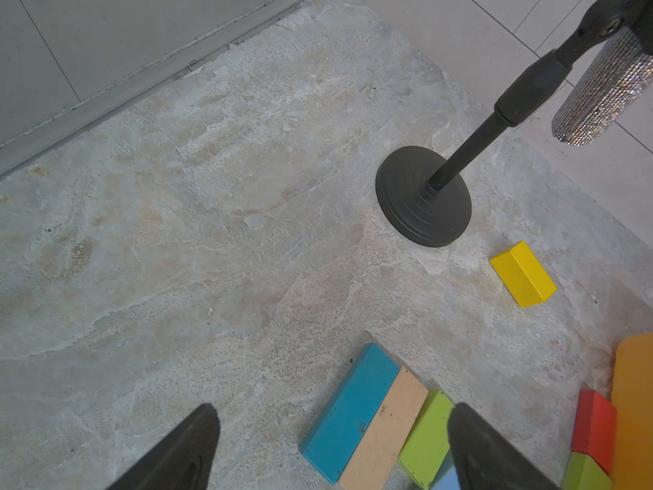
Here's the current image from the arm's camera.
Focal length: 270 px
Find a red block and give the pixel. Don't guess: give "skip" if it isn't shown.
Answer: (593, 423)
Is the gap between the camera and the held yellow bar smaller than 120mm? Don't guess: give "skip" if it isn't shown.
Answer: skip
